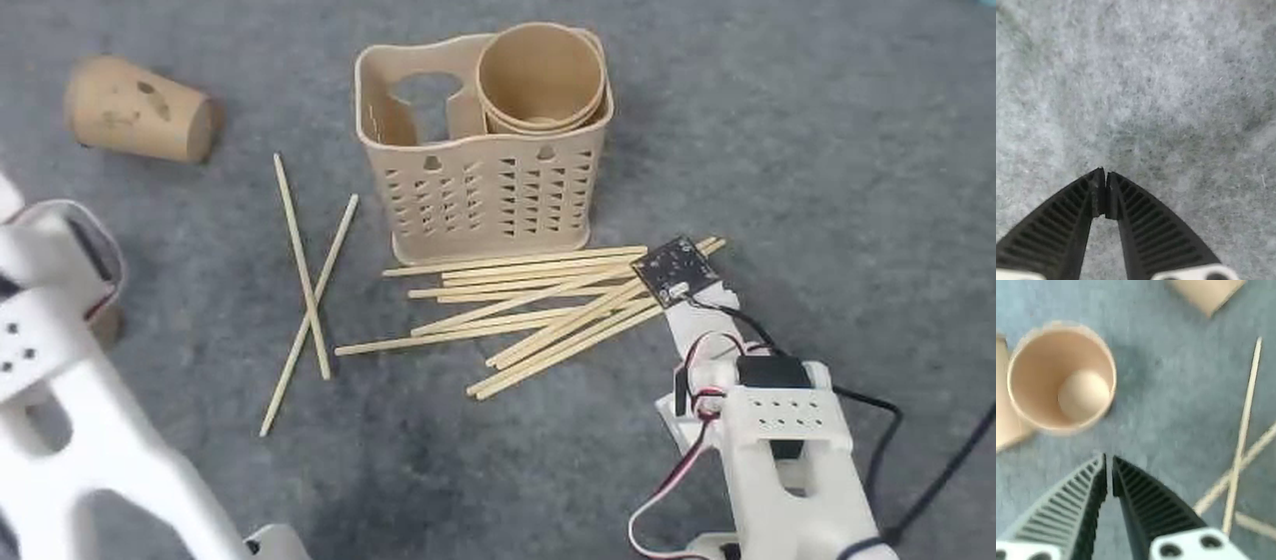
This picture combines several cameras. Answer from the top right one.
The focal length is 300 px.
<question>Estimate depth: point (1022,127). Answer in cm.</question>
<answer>Approx. 11.8 centimetres.</answer>
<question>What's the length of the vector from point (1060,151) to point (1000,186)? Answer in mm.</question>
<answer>Approx. 29 millimetres.</answer>
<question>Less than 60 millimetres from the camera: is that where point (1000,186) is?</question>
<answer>No.</answer>
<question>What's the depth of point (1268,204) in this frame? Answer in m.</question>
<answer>Approx. 0.138 metres.</answer>
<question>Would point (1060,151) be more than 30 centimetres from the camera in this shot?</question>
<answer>No.</answer>
